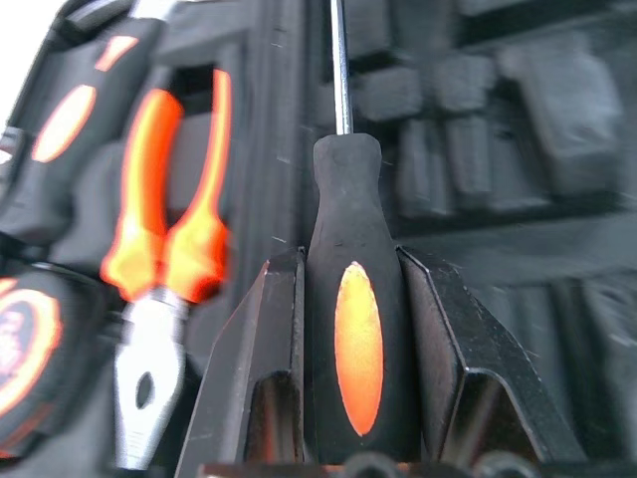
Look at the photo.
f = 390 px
Input: Pixel x=206, y=379 is how far from the camera (centimetres)? Leave out the unit.
Output: 6.0
Input: How far does the black-and-orange screwdriver at x=355, y=289 lie from the point of view of this shot (centimetres)? Leave out the unit.
Output: 7.7
Input: Along the camera's viewing axis, how much farther is pixel x=357, y=75 than pixel x=345, y=318 (centimetres)? Leave out the unit.
Output: 5.2
Input: How far is pixel x=79, y=209 from me, looking through this camera (centimetres)? Leave out the unit.
Output: 13.8
Input: In this picture, how far from the camera is pixel x=619, y=159 (centimetres)? Leave out the unit.
Output: 9.1
Input: At what distance from the camera does pixel x=557, y=253 appear (centimetres)? Leave out the unit.
Output: 9.5
Input: Between pixel x=345, y=318 and pixel x=619, y=159, how far is it (centimetres)? Leave out the unit.
Output: 7.6
Input: Please verify whether the lens is less than 18 cm from pixel x=212, y=250. Write 1 for yes and 0 for no.
Output: 1
